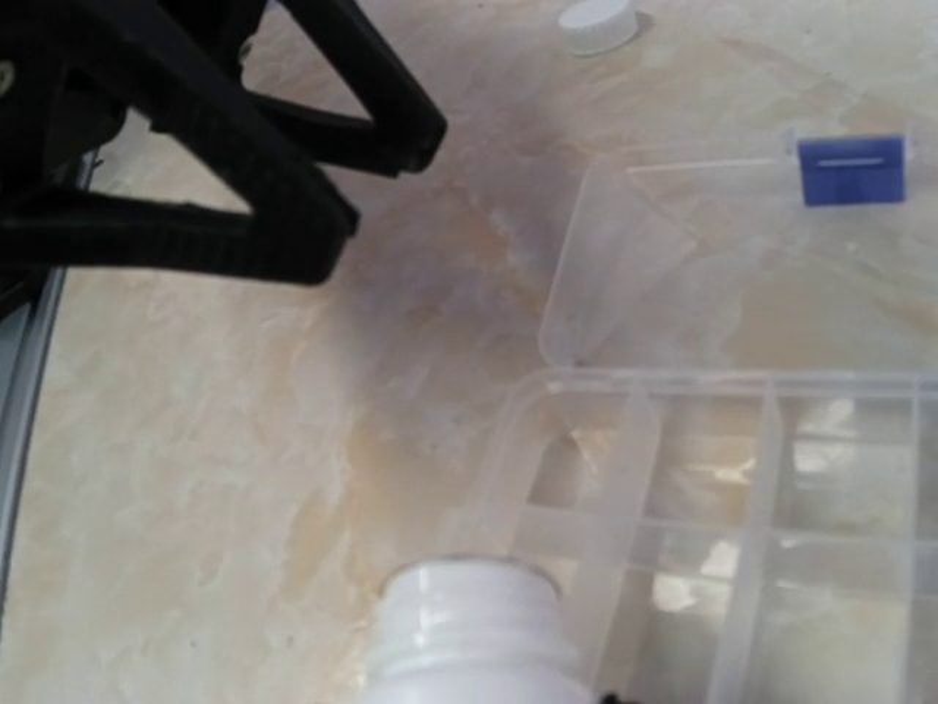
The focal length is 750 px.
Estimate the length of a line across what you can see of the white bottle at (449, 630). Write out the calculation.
Physical size ≈ 2.4 cm
Opposite edges: (375, 630), (562, 630)
Size in pixels = 562 - 375 = 187 px
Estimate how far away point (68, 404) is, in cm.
26.6
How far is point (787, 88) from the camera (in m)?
0.212
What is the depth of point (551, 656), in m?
0.085
